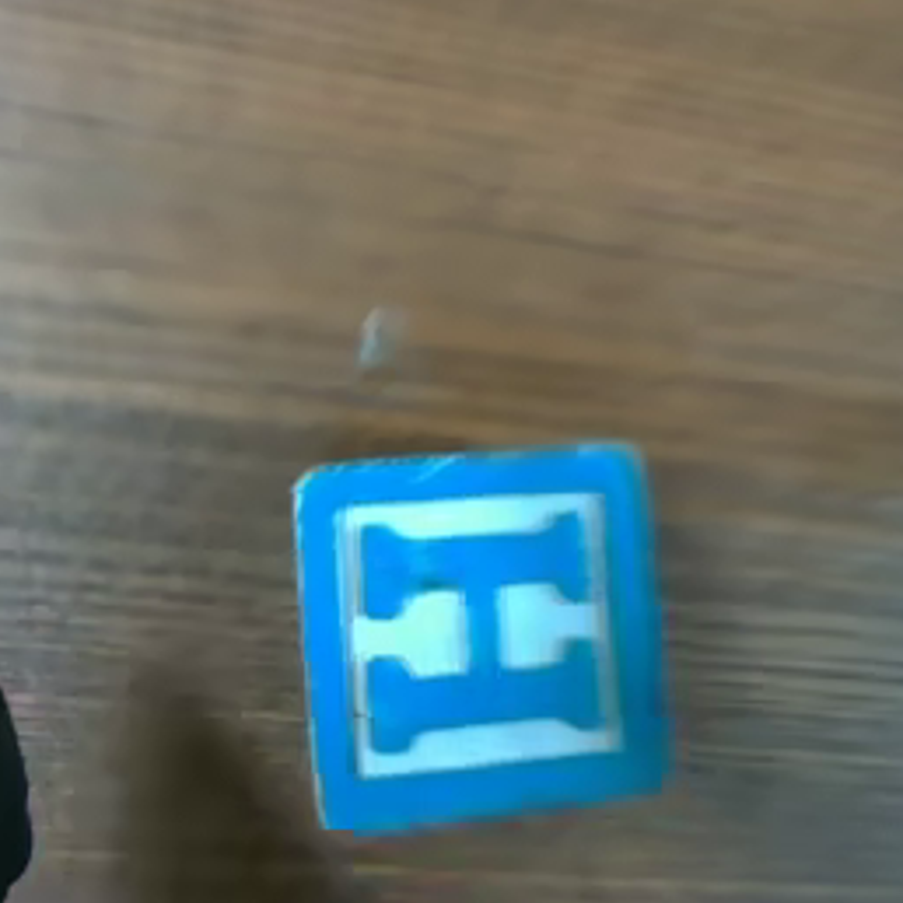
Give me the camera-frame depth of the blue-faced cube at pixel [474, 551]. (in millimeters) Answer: 98 millimeters.
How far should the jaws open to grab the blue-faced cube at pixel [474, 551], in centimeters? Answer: 3.1 centimeters.
